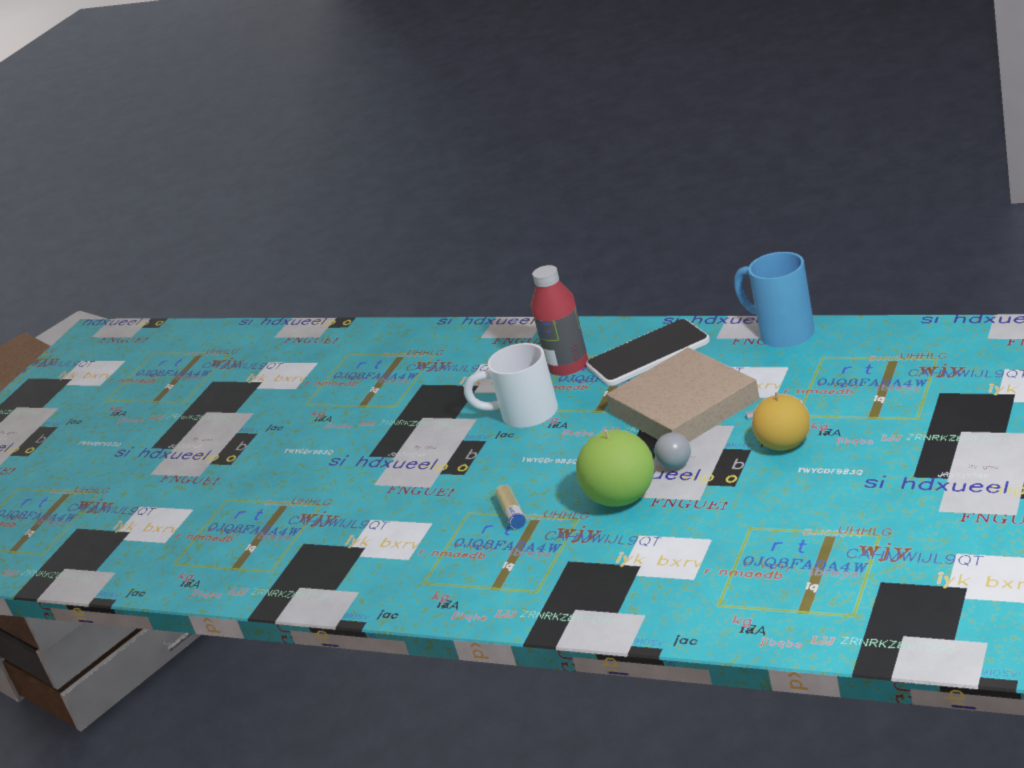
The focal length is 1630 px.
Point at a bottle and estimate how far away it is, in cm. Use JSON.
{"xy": [557, 323], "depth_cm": 197.8}
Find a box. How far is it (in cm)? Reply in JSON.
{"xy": [683, 396], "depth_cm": 185.9}
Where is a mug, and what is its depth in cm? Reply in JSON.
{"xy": [517, 385], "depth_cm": 190.5}
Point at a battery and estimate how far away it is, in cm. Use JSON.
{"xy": [510, 507], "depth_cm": 176.9}
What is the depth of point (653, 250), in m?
4.195
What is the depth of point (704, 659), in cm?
151.8
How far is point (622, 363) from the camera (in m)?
1.992
